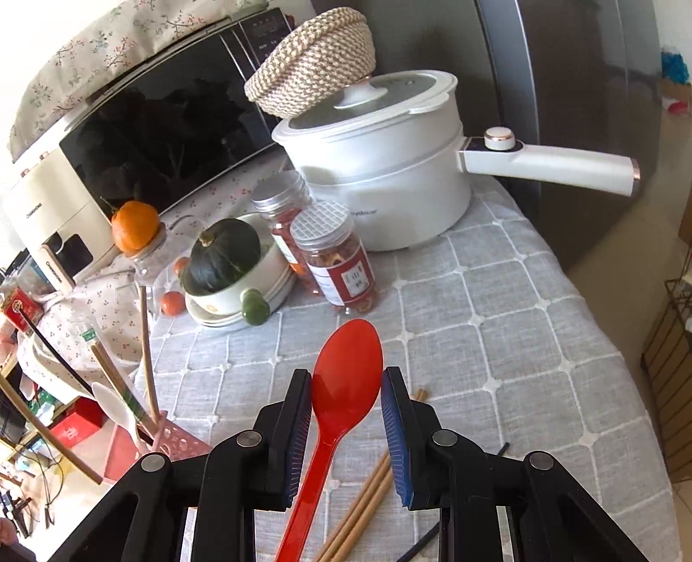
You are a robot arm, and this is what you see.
depth reading for the black stick at pixel (419, 545) (centimeters): 17.3
depth gap pixel (226, 308) vs the red spoon at pixel (346, 381) (centimeters): 24.1
distance pixel (180, 288) to the red spoon at pixel (346, 381) (centimeters): 47.1
